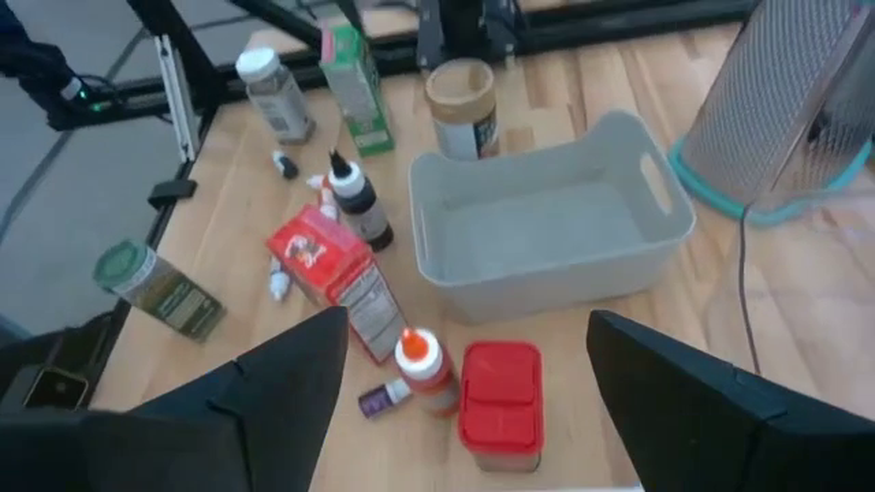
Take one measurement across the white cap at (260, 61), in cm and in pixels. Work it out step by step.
Real size ≈ 4.7 cm
Edge pixels: (238, 73), (277, 54)
Size in the image = sqrt((277 - 238)^2 + (73 - 54)^2) = 43 px
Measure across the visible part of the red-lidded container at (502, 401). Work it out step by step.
Real size ≈ 4.6 cm
Edge pixels: (461, 406), (542, 406)
Size in the image = 542 - 461 = 81 px
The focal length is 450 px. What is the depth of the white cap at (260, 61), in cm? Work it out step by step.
Depth = focal length * real size / size in the image = 450 * 4.7 / 43 = 49.2 cm
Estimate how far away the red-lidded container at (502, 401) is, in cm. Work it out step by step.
Depth = focal length * real size / size in the image = 450 * 4.6 / 81 = 25.6 cm
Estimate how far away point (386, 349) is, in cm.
35.5
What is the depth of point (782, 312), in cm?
33.1
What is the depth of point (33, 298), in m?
1.588
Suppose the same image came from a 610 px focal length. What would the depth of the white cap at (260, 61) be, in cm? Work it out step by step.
Depth = focal length * real size / size in the image = 610 * 4.7 / 43 = 66.7 cm
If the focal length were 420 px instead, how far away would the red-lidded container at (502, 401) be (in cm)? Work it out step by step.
Depth = focal length * real size / size in the image = 420 * 4.6 / 81 = 23.9 cm
